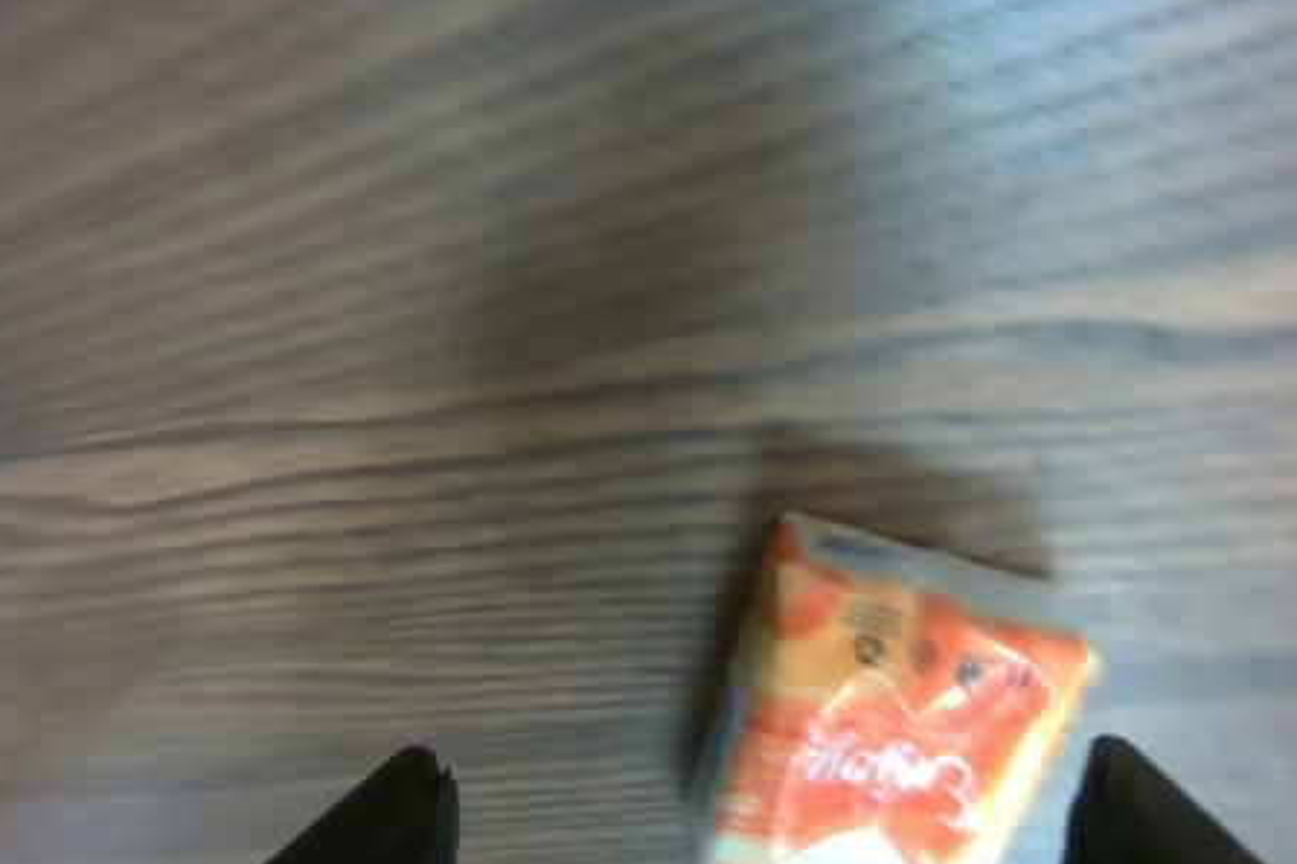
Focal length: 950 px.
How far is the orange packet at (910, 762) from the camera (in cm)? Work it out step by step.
Real size ≈ 5.2 cm
Opposite edges: (729, 703), (1028, 801)
Size in the image = √((1028 - 729)² + (801 - 703)²) = 315 px
Depth = focal length × real size / size in the image = 950 × 5.2 / 315 = 15.7 cm
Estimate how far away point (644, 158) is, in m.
0.151
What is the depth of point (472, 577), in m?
0.181
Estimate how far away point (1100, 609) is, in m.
0.173
